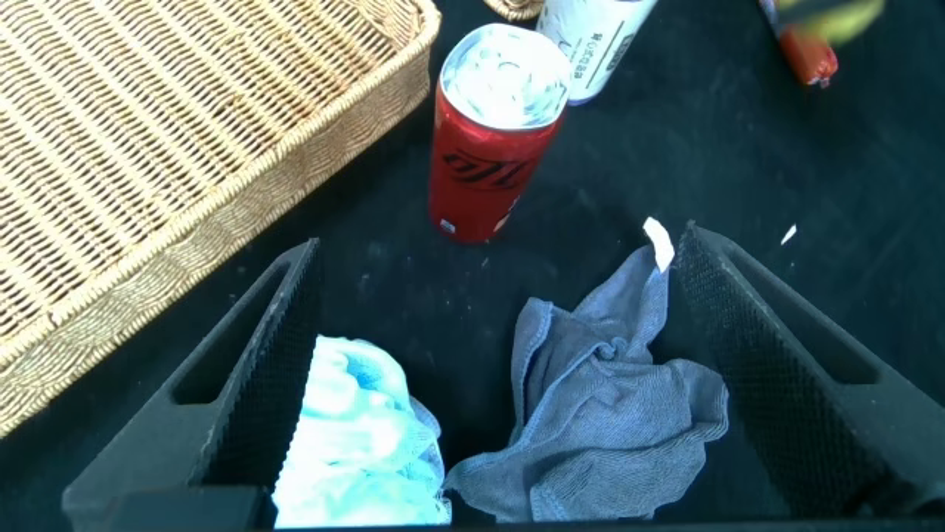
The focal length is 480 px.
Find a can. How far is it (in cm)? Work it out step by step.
Location: (495, 133)
Edge pixels: (434, 117), (545, 150)
Span in the image = sqrt((545 - 434)^2 + (150 - 117)^2) = 116 px
Real span ≈ 5.0 cm
Distance from the camera = focal length * real span / span in the image = 480 * 5.0 / 116 = 20.7 cm
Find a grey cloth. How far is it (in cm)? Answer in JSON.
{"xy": [620, 399], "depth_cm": 26.4}
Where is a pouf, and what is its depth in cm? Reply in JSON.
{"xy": [355, 444], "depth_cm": 20.0}
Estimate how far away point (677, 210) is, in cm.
35.3
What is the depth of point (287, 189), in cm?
29.7
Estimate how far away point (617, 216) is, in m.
0.345
